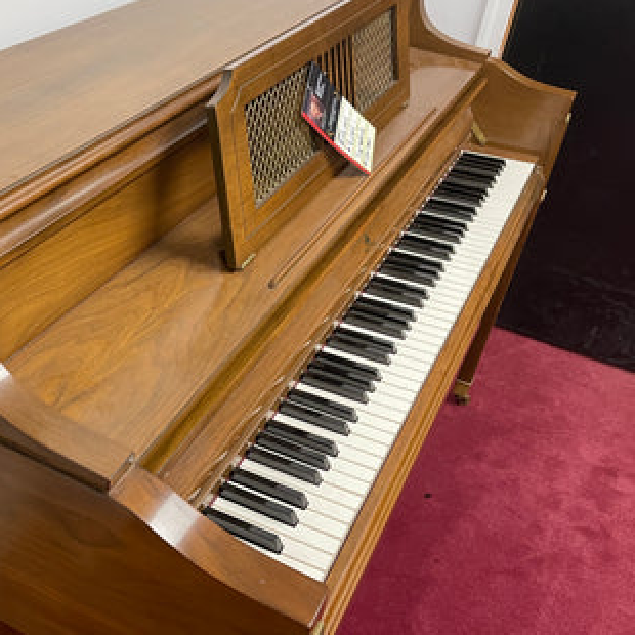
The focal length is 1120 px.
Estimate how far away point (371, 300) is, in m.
1.866
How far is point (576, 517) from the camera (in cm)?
244.9
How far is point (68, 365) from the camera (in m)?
1.379
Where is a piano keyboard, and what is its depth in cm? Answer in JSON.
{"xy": [365, 373], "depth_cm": 170.4}
